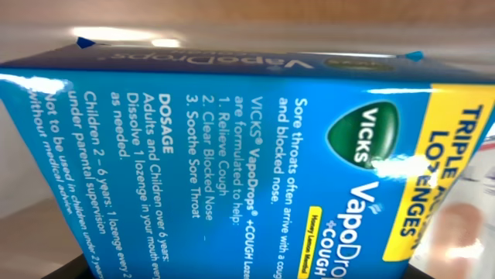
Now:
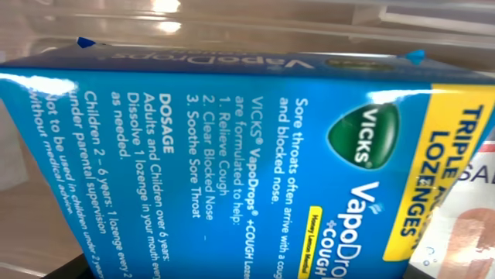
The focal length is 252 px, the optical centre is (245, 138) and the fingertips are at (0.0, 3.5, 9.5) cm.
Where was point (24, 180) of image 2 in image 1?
[39, 200]
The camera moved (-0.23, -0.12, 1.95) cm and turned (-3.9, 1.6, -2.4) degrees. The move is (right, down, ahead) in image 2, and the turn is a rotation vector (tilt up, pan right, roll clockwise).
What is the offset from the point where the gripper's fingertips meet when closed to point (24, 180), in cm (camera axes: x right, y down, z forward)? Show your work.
Match in image 1: (39, 200)
Lens distortion: small
Without the rotation = (39, 200) rotated by (3.9, -1.6, 2.4) degrees = (28, 174)
Disparity in y = 174 - 180 = -6 px, too small to triangulate
Depth by eye ≈ 19.8 cm
Right of the camera ≈ -17.6 cm
Down from the camera ≈ 3.3 cm
From the fingertips = (right, down, depth) - fingertips = (-17.6, 3.3, 19.8) - (0.0, 3.5, 9.5) = (-17.6, -0.2, 10.3) cm
Would the fingertips close on that exact spot? no
